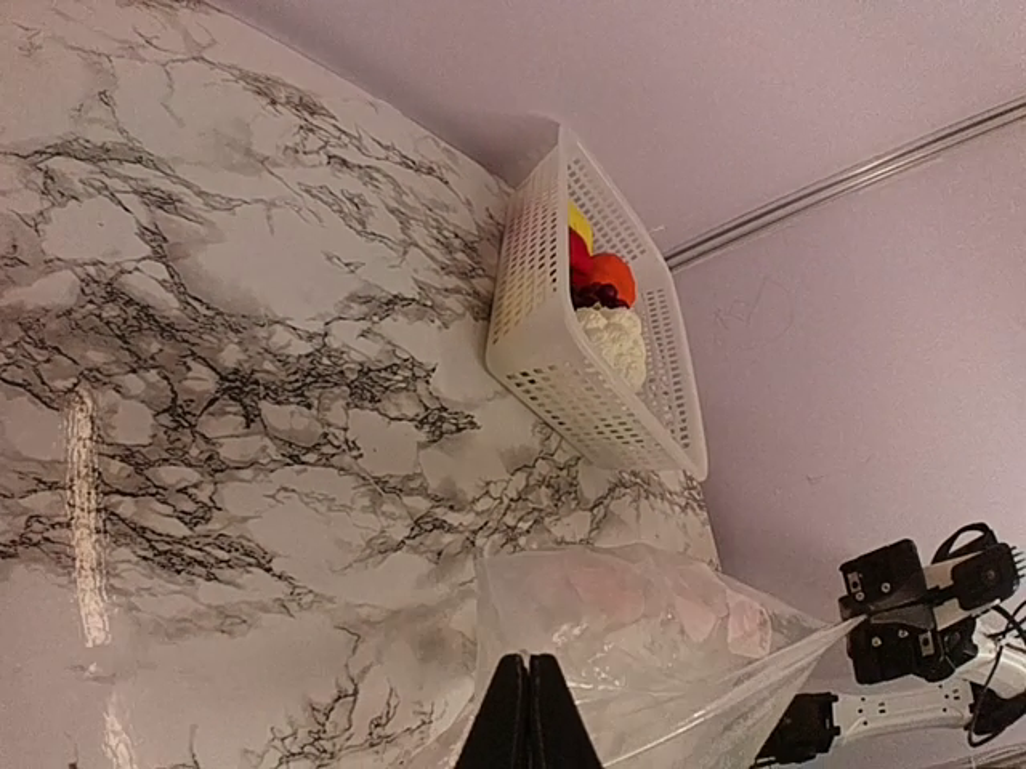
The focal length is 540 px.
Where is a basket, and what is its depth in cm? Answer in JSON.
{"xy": [539, 353], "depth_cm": 39.8}
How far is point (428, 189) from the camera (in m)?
0.468
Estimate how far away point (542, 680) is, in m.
0.080
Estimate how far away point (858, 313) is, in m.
0.774
